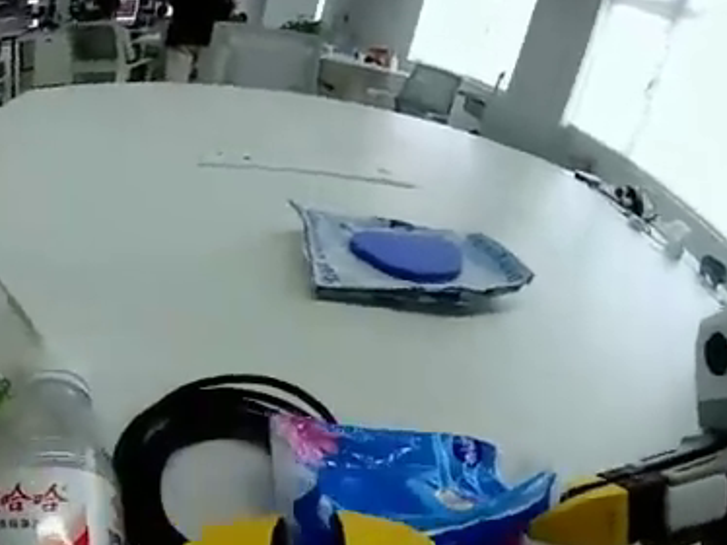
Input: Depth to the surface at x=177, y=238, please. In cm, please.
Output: Approximately 30.8 centimeters.
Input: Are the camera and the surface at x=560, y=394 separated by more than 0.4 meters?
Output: No.
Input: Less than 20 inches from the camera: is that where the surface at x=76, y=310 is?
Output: Yes.
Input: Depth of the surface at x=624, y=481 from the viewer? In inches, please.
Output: Approximately 5.5 inches.
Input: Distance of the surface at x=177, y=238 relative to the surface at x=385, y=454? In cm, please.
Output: Approximately 24.6 centimeters.
